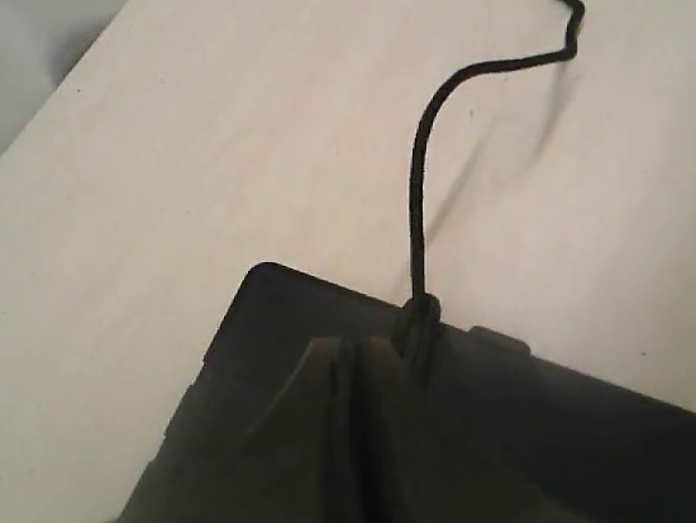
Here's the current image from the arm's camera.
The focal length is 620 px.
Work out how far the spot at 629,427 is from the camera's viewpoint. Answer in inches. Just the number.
10.9
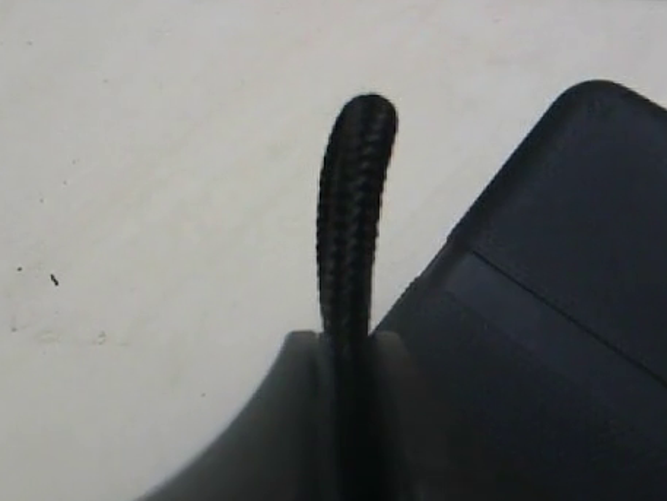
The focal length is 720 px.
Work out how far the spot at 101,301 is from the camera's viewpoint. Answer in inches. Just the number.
10.5
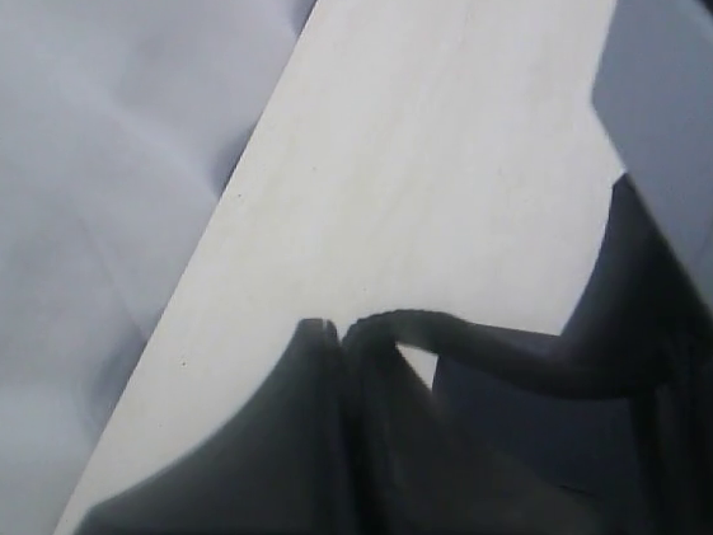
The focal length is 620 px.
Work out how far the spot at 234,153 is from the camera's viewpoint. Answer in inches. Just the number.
21.5
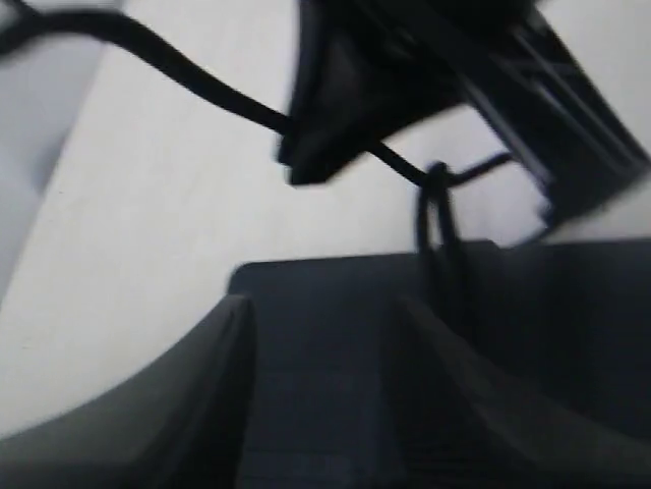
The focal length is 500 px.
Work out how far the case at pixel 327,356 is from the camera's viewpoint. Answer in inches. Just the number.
10.0
